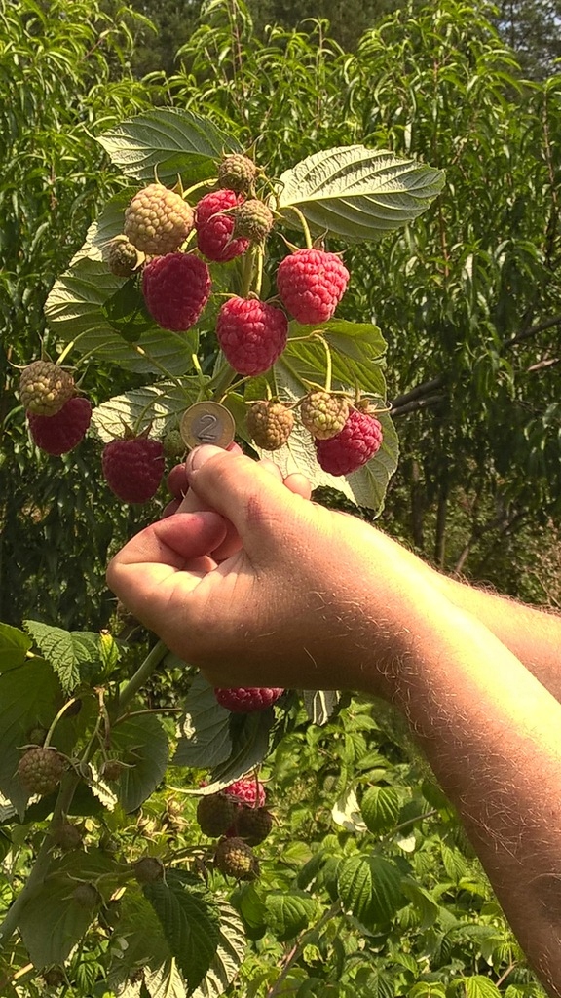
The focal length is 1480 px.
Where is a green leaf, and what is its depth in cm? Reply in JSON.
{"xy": [358, 192], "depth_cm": 67.2}
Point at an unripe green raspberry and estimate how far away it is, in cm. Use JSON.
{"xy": [158, 219], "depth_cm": 61.7}
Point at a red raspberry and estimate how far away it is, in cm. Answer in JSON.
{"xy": [175, 289], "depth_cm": 62.3}
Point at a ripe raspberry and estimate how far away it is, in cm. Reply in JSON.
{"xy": [251, 334], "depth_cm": 61.7}
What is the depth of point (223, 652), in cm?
63.9
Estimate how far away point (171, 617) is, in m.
0.641
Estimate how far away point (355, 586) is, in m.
0.634
